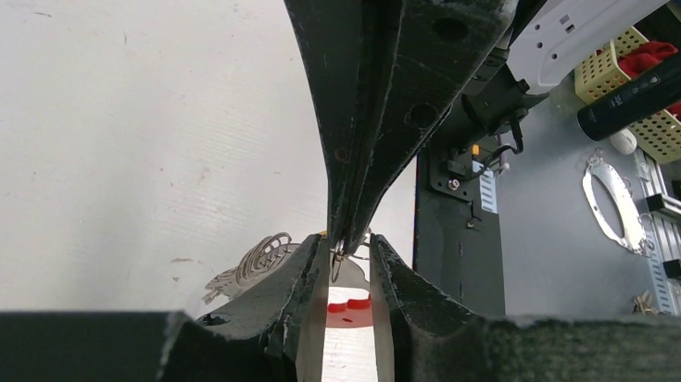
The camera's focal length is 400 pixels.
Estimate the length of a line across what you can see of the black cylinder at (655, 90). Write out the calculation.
Physical size: about 6.6 cm
Endpoints: (646, 71), (664, 107)
Size in pixels = sqrt((664 - 646)^2 + (107 - 71)^2) = 40 px
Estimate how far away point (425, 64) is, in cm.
10.1
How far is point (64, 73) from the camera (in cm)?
36.1
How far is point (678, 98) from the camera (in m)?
0.627
